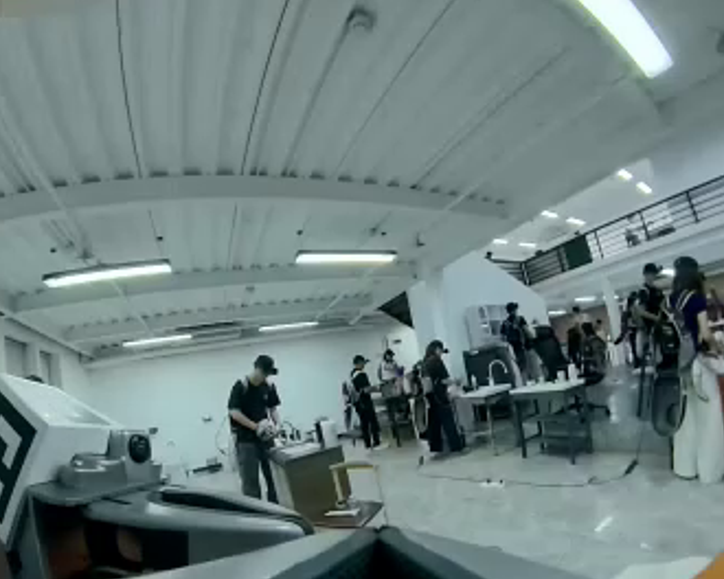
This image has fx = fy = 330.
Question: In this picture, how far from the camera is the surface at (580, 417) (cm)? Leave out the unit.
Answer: 285.3

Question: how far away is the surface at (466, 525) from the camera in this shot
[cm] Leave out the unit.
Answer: 189.7

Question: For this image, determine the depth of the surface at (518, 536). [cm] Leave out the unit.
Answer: 156.3

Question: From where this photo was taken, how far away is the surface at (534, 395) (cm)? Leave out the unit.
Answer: 294.3

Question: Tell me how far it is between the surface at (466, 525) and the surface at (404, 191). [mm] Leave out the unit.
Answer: 2864

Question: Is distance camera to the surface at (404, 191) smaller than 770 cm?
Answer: Yes.

